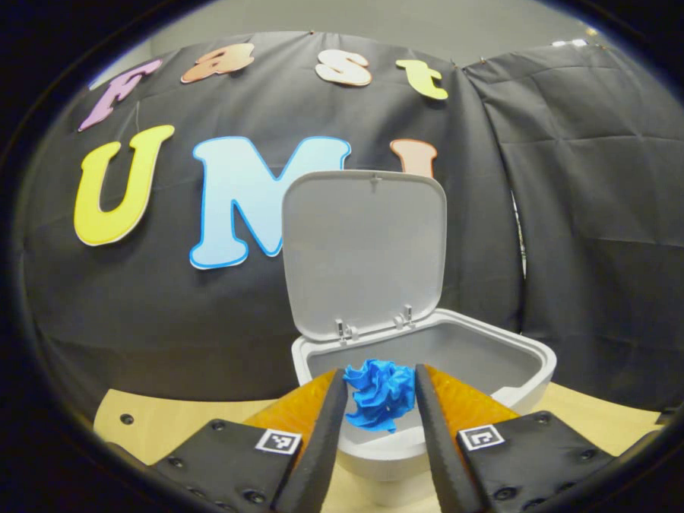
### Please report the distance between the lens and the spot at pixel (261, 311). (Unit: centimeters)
49.1 centimeters

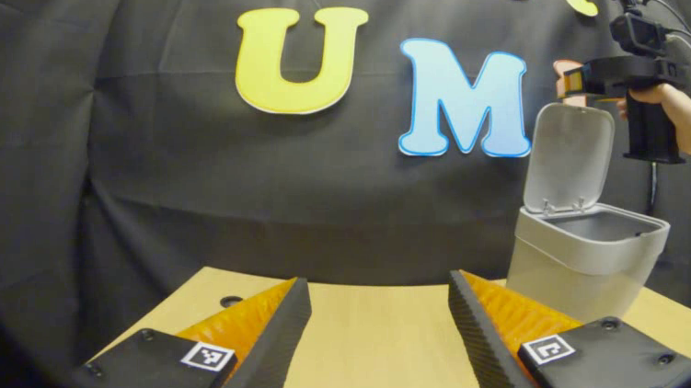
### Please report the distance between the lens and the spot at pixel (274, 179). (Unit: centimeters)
69.6 centimeters

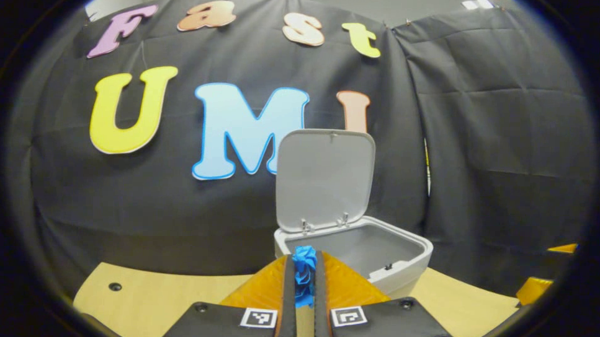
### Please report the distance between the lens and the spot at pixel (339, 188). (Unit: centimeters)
40.5 centimeters

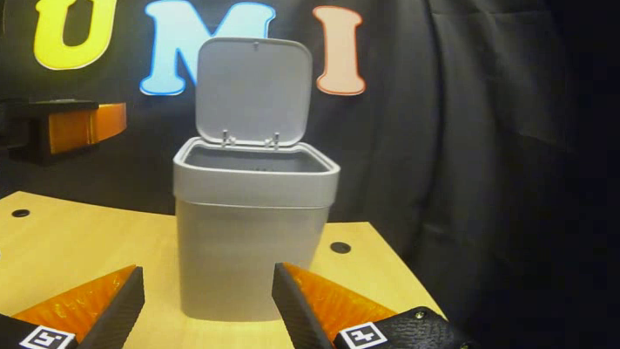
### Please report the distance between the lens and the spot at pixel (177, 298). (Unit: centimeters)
38.2 centimeters

